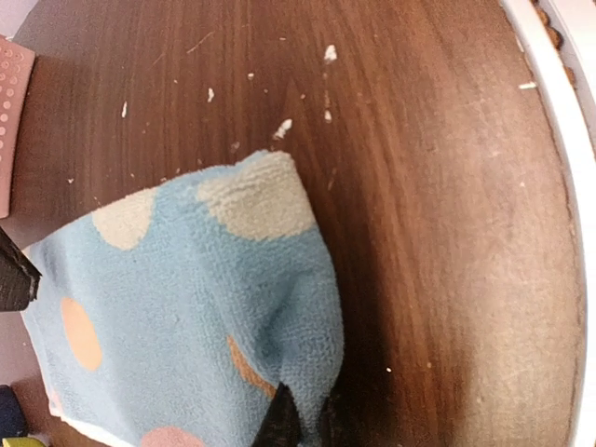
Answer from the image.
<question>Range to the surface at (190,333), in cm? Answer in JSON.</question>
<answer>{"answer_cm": 10.3}</answer>
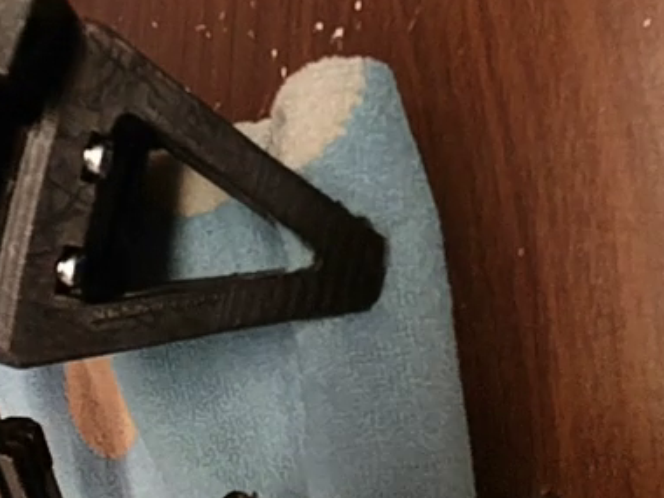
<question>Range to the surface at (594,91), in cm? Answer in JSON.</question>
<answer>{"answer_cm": 12.2}</answer>
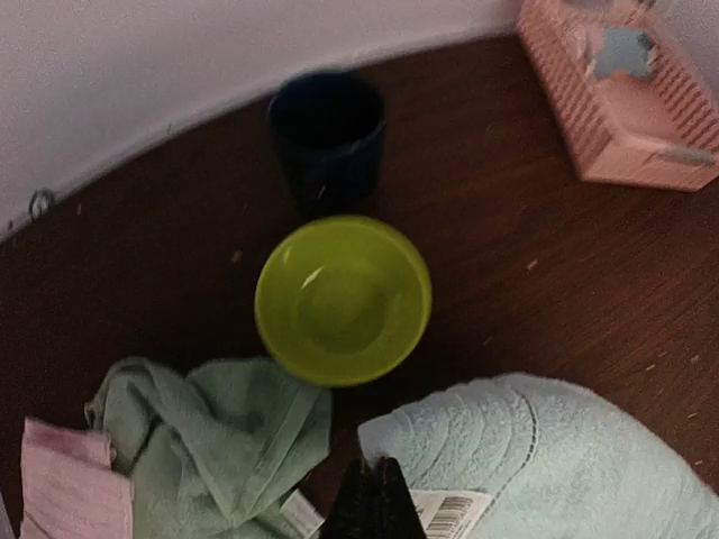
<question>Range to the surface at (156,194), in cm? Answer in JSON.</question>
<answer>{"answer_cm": 33.3}</answer>
